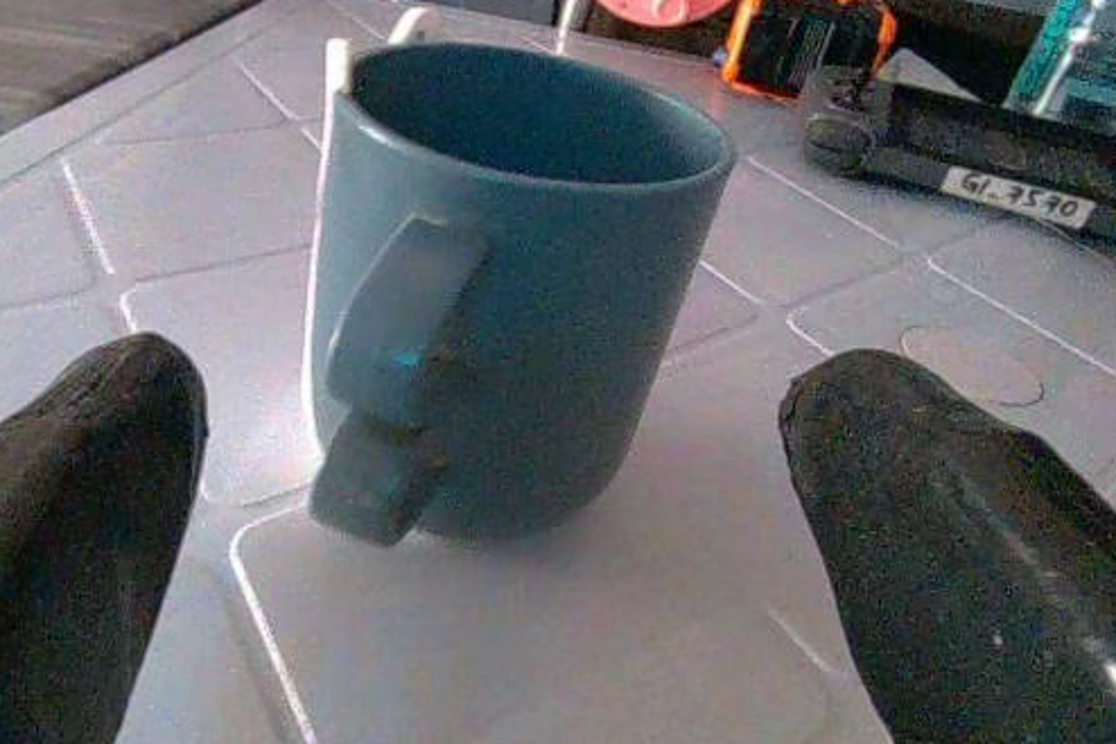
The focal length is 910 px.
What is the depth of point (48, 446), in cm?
7.1
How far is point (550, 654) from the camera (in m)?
0.171
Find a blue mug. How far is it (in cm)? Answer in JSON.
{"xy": [518, 200], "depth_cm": 14.0}
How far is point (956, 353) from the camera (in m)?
0.295
